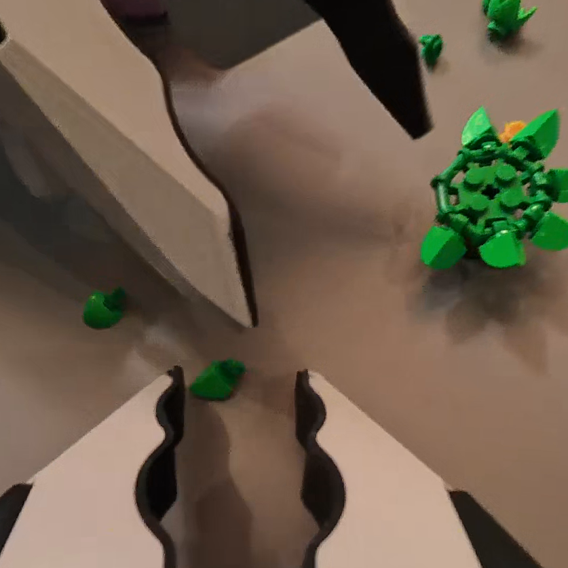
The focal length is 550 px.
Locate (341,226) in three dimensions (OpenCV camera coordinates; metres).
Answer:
(0.017, -0.014, 0.181)

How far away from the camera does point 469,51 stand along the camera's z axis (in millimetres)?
210

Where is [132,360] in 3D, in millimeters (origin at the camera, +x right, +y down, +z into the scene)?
(-46, 25, 163)

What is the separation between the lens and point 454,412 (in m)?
0.148

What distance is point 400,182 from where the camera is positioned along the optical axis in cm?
18.7

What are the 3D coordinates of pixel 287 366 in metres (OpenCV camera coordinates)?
(0.001, 0.026, 0.158)

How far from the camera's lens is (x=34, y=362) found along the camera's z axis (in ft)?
0.540

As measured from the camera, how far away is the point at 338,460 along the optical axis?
0.095 m

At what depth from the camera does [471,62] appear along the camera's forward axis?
0.684 feet

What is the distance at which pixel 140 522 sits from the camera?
0.253 feet

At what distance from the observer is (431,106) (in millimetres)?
201

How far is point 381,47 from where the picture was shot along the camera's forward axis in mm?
152
